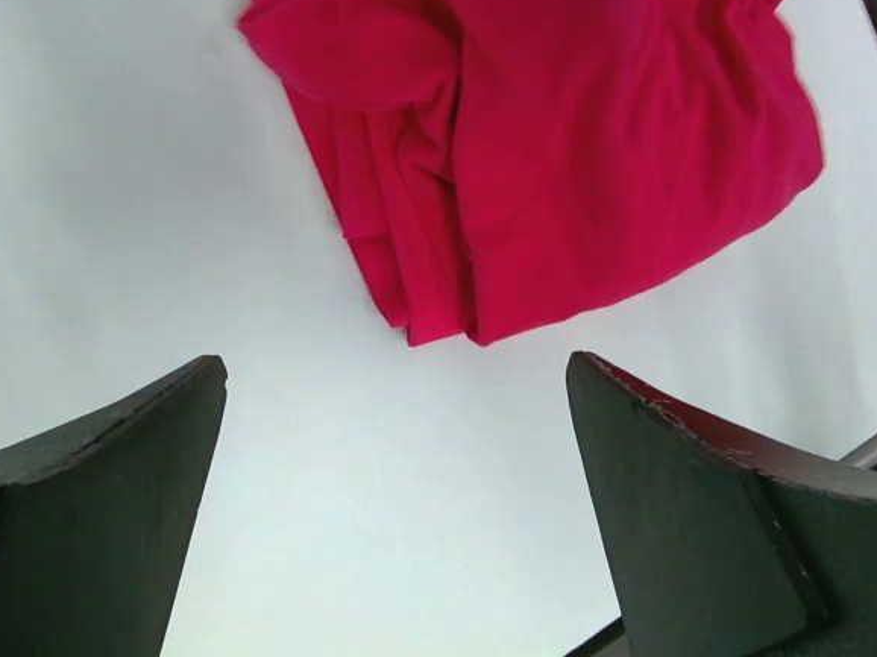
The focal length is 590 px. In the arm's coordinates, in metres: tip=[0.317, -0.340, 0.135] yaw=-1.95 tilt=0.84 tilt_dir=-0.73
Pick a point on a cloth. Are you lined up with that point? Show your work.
Cloth: at (550, 119)
Going straight down, the gripper lands at: (298, 310)
Offset right in the image ≈ 0.078 m
Offset up in the image ≈ 0.073 m
Image right, in the arm's axes = (cos(yaw), sin(yaw)) = (cos(-1.95), sin(-1.95)) = (-0.370, -0.929)
Image up, in the arm's axes = (-sin(yaw), cos(yaw)) = (0.929, -0.370)
Move = offset right × image right + offset up × image up = 0.078 × (-0.370, -0.929) + 0.073 × (0.929, -0.370) = (0.039, -0.099) m
New position = tip + move = (0.317, -0.340) + (0.039, -0.099) = (0.356, -0.439) m
Length of the move = √(0.039² + (-0.099)²) = 0.106 m
Lined up (within 0.02 m)? 0.106 ≥ 0.02, so no
